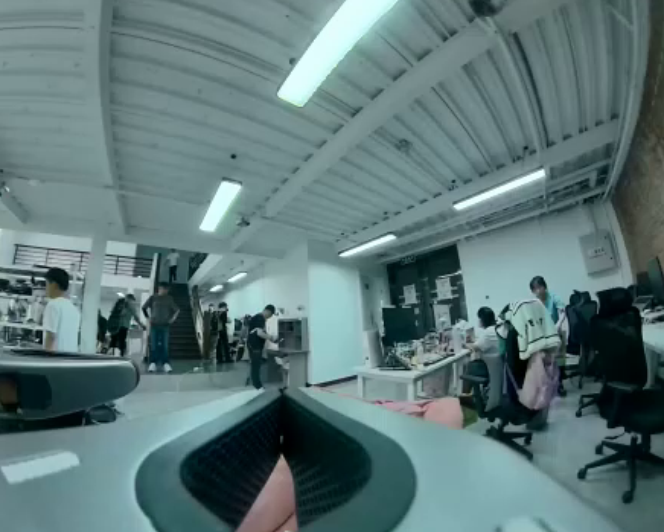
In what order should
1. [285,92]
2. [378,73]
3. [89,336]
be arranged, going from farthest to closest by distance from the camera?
[89,336]
[378,73]
[285,92]

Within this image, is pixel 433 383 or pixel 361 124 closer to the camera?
pixel 361 124

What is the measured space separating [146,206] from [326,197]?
2764 millimetres

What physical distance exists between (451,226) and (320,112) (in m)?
3.253

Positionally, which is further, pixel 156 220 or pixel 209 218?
pixel 156 220

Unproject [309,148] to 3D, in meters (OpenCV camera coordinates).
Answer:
(-0.207, -1.277, 2.371)

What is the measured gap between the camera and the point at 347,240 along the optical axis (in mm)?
4834

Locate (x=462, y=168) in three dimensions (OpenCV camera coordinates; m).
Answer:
(1.792, -1.311, 2.925)

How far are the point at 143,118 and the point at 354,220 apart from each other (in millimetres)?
3458

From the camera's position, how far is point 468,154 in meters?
2.649

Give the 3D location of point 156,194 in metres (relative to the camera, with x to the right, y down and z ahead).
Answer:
(-2.312, -1.014, 2.478)

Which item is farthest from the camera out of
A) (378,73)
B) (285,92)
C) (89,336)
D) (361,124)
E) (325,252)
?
(325,252)

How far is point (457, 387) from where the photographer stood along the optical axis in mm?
2346

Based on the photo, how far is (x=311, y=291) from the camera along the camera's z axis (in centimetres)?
429.7

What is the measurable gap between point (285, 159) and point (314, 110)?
2.379 ft

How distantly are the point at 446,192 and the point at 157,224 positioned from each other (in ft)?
15.968

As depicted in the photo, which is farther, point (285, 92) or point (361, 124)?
point (361, 124)

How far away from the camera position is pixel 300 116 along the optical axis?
76.14 inches

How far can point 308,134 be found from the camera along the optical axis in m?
2.176

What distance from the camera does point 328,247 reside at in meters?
4.885

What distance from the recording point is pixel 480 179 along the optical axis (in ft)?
10.083

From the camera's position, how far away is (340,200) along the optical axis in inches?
137.72

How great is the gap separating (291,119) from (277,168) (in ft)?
2.442
